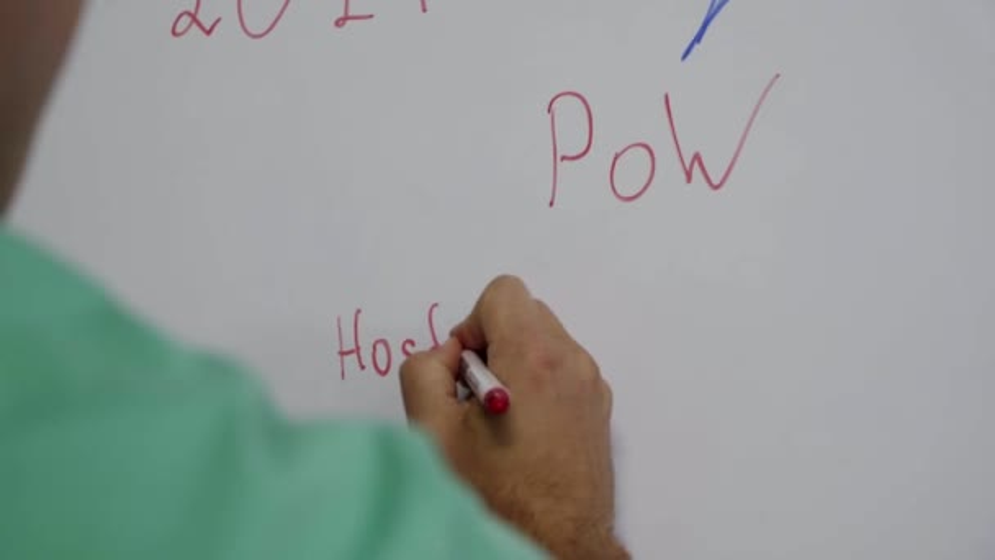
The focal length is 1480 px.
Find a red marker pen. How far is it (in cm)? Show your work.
Pixel: (483, 383)
Opposite edges: (462, 354), (504, 411)
Apparent span = √((504 - 462)² + (411 - 354)²) = 71 px
Actual span ≈ 4.2 cm
Depth = focal length · actual span / apparent span = 1480 · 4.2 / 71 = 87.5 cm
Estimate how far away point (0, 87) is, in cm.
69.3
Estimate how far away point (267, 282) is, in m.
0.955
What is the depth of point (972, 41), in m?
0.884
